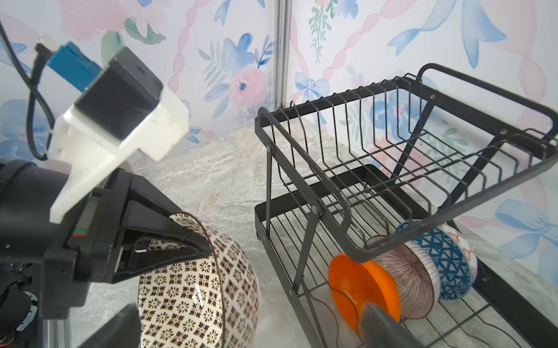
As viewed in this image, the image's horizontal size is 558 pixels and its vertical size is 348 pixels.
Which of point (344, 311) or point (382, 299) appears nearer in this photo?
point (382, 299)

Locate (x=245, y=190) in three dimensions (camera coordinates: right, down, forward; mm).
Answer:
(-84, 37, 554)

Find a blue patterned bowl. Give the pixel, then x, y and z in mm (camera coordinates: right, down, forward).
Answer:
(451, 259), at (233, 112, 347)

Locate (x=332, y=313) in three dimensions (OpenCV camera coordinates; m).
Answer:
(0.083, 0.211, 0.378)

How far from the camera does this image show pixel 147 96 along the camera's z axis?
10.2 centimetres

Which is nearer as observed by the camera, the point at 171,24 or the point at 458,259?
the point at 458,259

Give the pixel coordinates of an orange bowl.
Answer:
(365, 292)

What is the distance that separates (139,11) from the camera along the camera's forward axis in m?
0.481

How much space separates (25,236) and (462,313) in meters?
0.537

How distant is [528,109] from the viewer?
0.399 m

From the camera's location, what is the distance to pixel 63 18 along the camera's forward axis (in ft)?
1.340

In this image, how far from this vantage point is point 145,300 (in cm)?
19.6

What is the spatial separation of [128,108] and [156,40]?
547 millimetres

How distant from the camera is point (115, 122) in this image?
0.104 meters

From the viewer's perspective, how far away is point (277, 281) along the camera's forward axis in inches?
16.15

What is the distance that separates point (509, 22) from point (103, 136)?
0.523 m

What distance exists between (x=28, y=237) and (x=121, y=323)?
9.5cm

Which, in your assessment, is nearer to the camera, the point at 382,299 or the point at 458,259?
the point at 382,299

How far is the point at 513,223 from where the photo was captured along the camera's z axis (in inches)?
18.11

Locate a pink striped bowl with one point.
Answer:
[412, 274]
